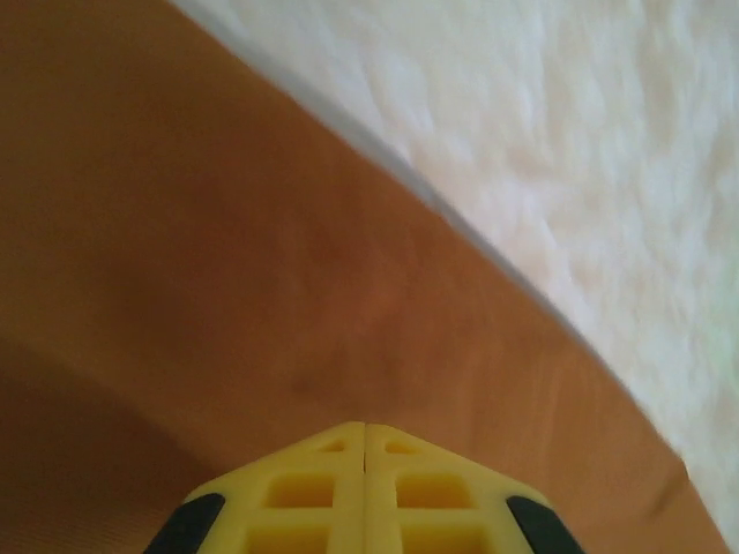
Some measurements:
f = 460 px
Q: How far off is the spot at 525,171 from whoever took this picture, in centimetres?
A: 24.5 cm
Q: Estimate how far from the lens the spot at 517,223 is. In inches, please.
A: 9.7 in
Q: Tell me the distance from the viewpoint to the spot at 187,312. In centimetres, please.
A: 16.3 cm
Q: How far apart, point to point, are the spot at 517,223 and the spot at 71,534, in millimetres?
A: 236 mm
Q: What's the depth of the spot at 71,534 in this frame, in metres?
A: 0.147 m
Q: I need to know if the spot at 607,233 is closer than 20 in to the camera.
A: Yes
